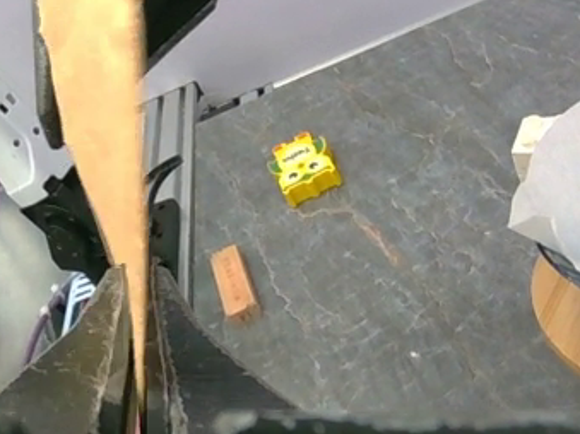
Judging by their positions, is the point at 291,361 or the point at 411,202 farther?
the point at 411,202

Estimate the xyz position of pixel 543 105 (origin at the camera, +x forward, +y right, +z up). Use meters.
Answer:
(0.618, 0.191, 0.088)

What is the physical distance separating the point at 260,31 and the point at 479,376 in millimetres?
491

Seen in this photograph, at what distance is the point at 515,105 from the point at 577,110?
299 millimetres

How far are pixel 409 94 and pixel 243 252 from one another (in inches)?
8.26

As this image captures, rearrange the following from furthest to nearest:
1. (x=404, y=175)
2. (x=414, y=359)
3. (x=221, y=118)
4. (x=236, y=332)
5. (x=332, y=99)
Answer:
(x=221, y=118) → (x=332, y=99) → (x=404, y=175) → (x=236, y=332) → (x=414, y=359)

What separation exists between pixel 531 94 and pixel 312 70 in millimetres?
291

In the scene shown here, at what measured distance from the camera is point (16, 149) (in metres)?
0.511

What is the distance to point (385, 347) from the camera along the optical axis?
1.683 feet

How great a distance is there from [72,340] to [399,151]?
56.0 centimetres

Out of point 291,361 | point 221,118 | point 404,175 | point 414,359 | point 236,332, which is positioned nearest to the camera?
point 414,359

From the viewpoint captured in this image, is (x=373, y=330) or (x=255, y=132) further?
(x=255, y=132)

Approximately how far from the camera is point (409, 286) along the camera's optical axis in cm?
54.0

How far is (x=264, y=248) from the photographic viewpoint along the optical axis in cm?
62.4

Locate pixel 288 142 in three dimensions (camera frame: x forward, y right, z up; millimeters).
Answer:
(680, -4, 67)

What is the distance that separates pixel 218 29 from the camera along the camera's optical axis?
82.8 cm

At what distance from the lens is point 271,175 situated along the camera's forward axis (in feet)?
2.267

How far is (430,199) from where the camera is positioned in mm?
593

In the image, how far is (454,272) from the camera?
0.536 meters

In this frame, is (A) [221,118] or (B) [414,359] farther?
(A) [221,118]

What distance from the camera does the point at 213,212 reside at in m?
0.686

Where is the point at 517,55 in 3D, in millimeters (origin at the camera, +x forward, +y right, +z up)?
(672, 188, 138)

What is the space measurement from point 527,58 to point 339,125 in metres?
0.164
